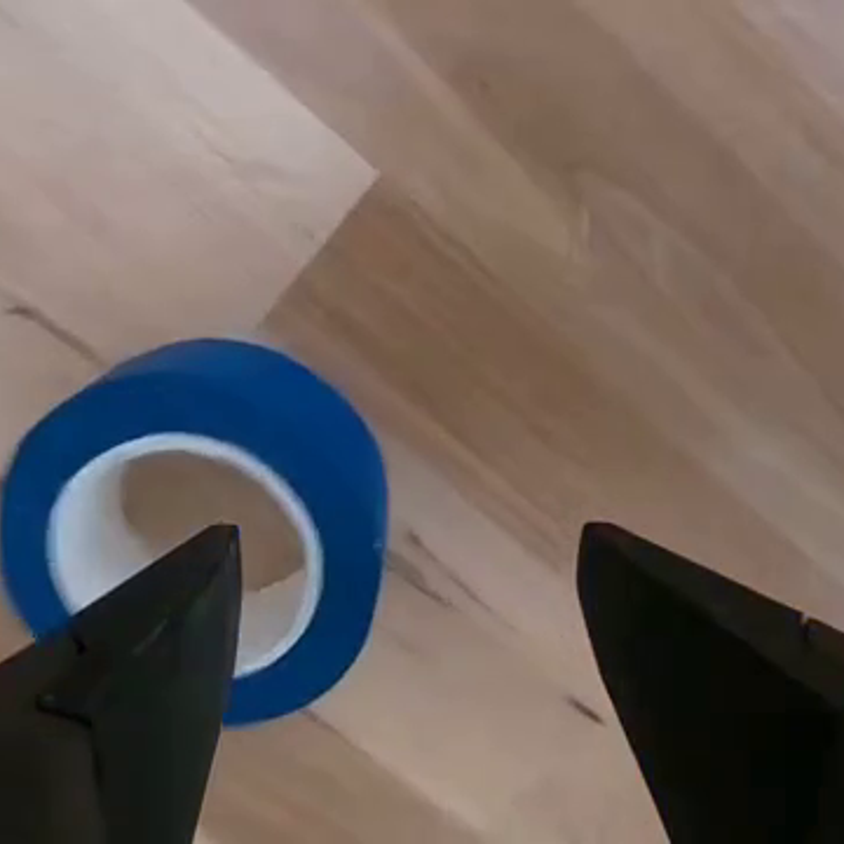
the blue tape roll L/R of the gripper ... left
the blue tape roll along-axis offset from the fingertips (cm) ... 1.1
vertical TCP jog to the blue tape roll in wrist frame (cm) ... up: 2.0
